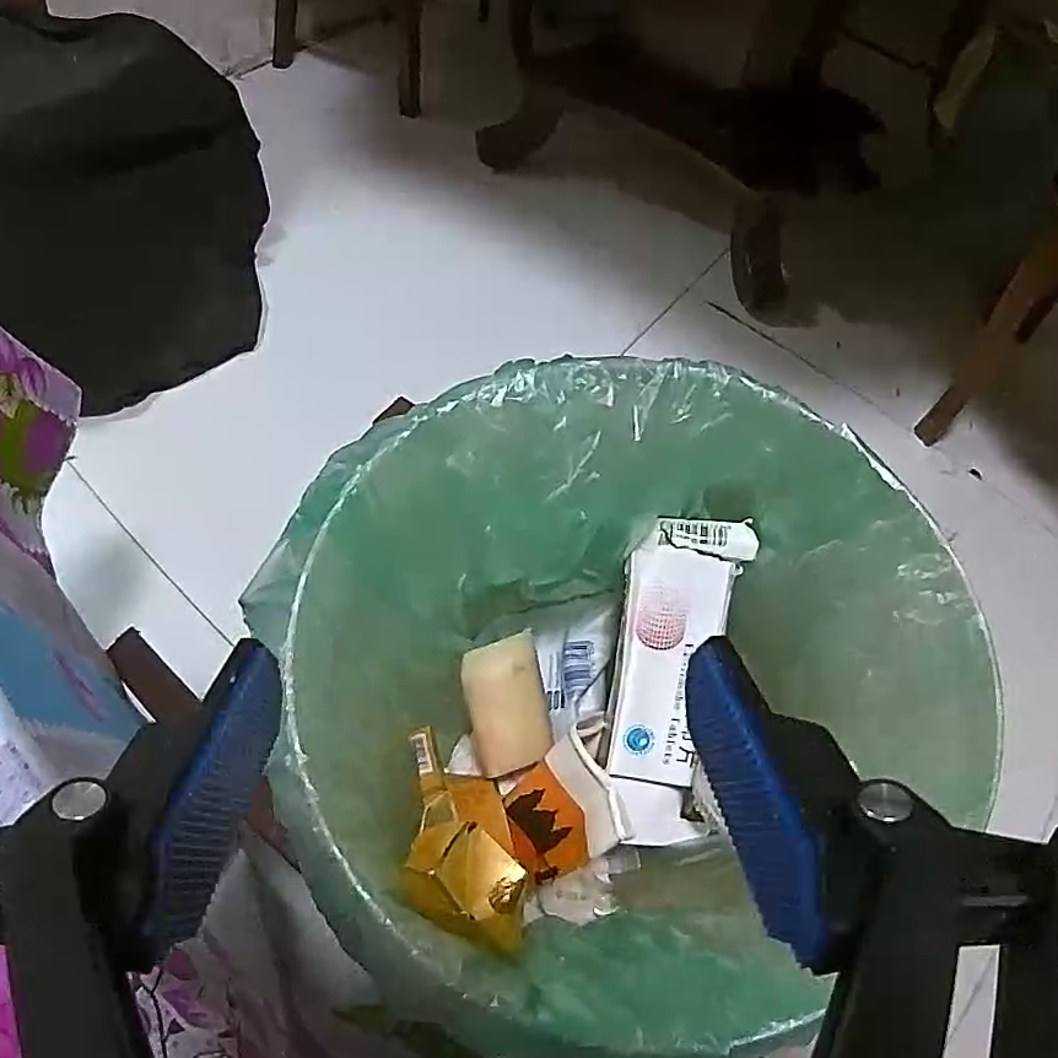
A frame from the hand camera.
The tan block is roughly 3 cm across.
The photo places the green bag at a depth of 25 cm.
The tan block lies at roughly 29 cm from the camera.
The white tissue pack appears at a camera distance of 30 cm.
